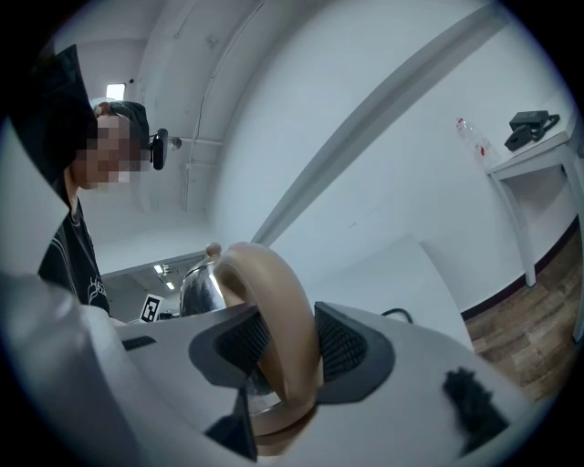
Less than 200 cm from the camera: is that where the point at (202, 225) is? no
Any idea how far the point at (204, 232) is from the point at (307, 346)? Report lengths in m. 3.101 m
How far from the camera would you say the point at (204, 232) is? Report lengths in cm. 257.4 cm
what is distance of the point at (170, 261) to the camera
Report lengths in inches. 79.9 in
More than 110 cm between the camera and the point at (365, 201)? no
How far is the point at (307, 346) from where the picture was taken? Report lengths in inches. 3.1 in
